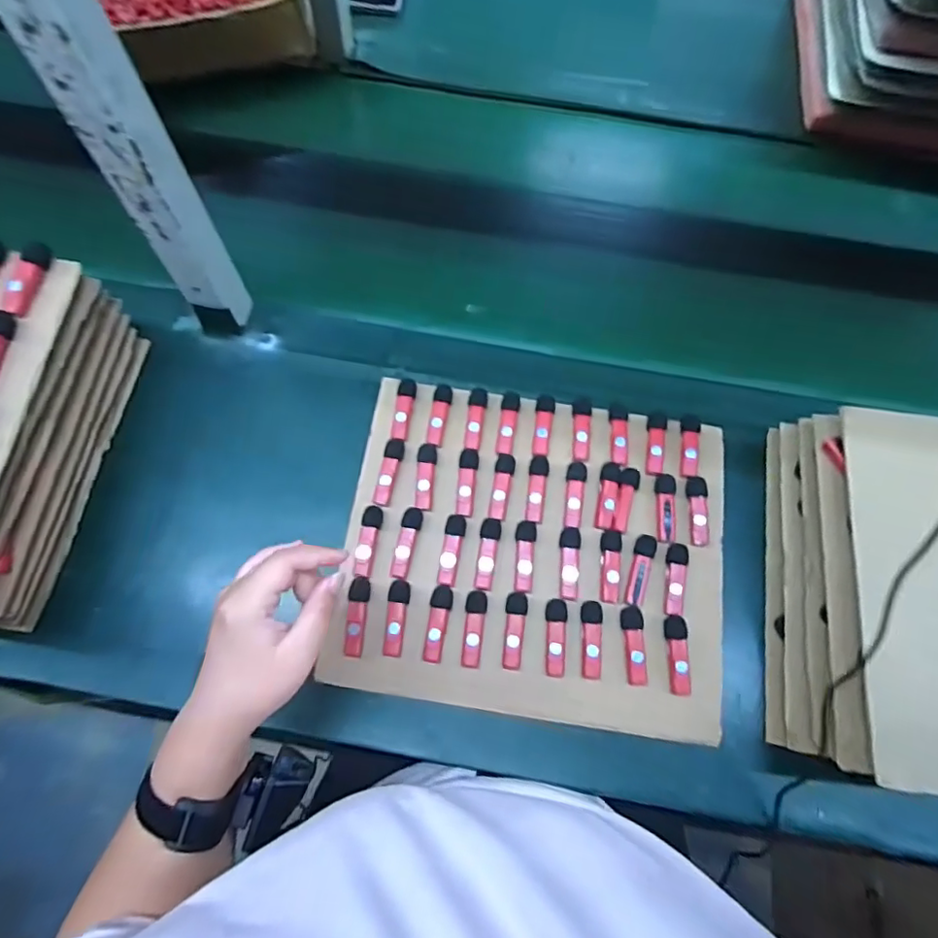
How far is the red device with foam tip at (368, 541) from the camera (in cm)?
52.4
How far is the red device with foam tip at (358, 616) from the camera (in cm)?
50.0
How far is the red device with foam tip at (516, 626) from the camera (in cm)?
49.8
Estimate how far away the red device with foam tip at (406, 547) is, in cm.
52.2
